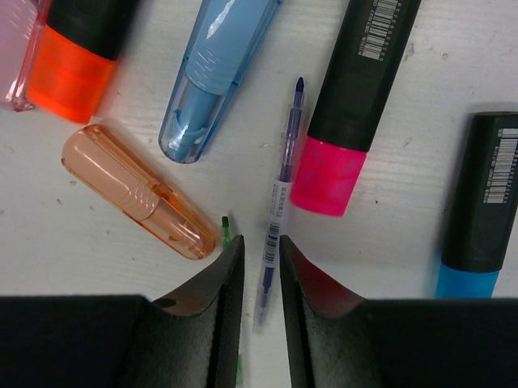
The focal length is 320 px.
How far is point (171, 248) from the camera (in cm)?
17.7
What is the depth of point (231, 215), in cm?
16.5
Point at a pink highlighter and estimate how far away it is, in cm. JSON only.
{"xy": [348, 121], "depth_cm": 12.7}
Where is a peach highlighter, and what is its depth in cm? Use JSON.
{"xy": [137, 190], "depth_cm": 14.9}
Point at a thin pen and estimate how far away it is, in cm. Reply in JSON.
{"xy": [279, 202], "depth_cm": 15.3}
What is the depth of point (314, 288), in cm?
8.4
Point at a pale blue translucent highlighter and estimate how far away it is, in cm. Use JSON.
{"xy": [214, 77], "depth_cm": 12.5}
